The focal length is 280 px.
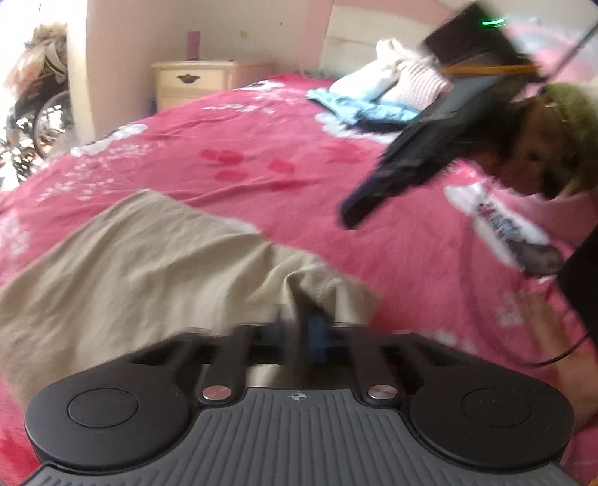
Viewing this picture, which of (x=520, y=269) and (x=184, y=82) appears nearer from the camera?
(x=520, y=269)

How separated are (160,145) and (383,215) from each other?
0.383 m

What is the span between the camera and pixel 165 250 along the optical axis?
0.208 m

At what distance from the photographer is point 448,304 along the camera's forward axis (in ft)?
0.793

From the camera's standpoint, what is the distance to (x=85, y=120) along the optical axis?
3.478 feet

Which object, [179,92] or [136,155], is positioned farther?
[179,92]

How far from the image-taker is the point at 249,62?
3.505ft

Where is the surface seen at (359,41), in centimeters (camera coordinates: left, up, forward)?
(-26.8, 92.7, 99.8)

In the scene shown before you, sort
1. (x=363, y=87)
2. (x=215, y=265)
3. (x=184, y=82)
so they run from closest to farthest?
(x=215, y=265) → (x=363, y=87) → (x=184, y=82)

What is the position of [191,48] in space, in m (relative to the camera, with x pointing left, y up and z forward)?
(0.532, 0.972, 1.046)

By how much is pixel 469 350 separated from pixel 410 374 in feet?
0.609

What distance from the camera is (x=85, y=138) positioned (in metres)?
1.137

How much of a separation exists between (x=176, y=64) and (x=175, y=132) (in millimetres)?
955

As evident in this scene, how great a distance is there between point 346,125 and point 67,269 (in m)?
0.622

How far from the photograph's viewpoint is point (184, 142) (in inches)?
17.37

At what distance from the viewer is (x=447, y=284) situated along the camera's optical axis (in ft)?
0.859

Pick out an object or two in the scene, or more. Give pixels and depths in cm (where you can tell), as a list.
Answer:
- purple cup (193, 43): 103.0 cm
- beige garment (142, 262): 19.4 cm
- thin cable (561, 355)
- cream nightstand (194, 80): 108.4 cm
- pink bedspread (262, 150): 45.3 cm

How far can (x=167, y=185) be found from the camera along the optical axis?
33.8 centimetres
